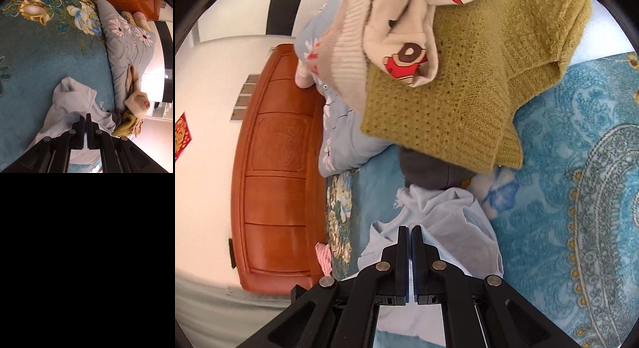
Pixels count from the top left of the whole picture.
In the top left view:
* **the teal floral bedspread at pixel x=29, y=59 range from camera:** 12.9 cm
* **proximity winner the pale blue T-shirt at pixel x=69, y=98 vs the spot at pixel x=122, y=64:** The pale blue T-shirt at pixel x=69, y=98
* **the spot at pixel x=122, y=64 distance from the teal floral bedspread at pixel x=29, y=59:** 35.9 cm
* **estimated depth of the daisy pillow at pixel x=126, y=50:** 35.0 cm
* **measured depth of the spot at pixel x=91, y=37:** 27.2 cm
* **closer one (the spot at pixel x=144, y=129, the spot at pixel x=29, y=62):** The spot at pixel x=29, y=62
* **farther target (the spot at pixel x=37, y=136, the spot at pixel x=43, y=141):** The spot at pixel x=37, y=136
